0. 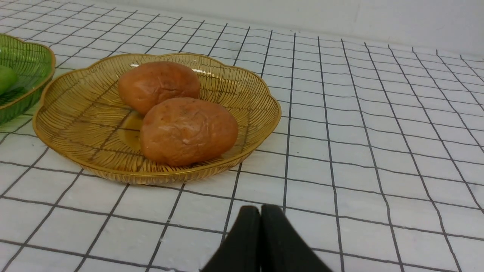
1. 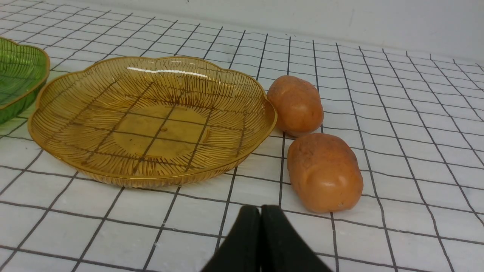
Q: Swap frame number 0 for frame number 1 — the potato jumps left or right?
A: Right.
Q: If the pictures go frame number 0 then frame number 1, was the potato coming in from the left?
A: Yes.
